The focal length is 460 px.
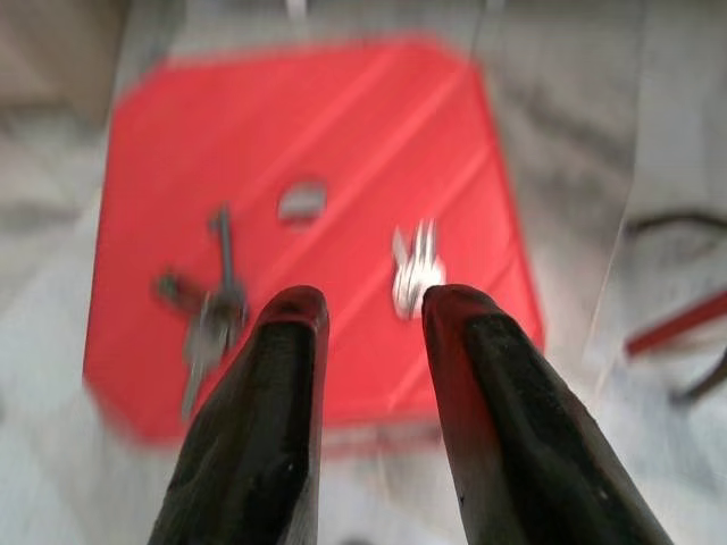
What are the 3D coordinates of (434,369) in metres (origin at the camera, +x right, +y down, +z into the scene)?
(0.015, 0.021, 0.094)

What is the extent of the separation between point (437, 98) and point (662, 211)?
630 millimetres

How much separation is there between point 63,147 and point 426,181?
83.1 cm

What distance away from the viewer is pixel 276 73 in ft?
1.068

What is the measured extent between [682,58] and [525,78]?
0.970 feet

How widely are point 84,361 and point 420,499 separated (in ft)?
1.598

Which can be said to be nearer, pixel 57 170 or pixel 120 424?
pixel 120 424

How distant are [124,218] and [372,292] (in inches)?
6.53

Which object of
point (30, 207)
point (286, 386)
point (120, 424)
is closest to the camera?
point (286, 386)

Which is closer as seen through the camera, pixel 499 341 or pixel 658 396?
pixel 499 341

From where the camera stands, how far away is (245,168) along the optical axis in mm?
297

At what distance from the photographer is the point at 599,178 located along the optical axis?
776mm

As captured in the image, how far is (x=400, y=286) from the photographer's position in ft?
0.849

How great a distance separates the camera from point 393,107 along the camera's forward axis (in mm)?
308

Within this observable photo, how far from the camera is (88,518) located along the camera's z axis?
62.2 cm

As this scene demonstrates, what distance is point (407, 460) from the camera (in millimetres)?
620

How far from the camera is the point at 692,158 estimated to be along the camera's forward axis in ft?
2.581

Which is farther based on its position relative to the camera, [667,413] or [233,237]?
[667,413]

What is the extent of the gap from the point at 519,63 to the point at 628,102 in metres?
0.207

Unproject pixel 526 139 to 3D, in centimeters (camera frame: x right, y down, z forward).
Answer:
(29.1, -22.6, 80.2)

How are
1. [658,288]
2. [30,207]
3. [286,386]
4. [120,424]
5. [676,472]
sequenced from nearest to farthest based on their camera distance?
[286,386] < [120,424] < [676,472] < [658,288] < [30,207]

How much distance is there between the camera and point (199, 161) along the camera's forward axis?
30.1 cm

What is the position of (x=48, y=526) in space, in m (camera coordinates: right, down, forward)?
(-0.422, 0.350, 0.621)
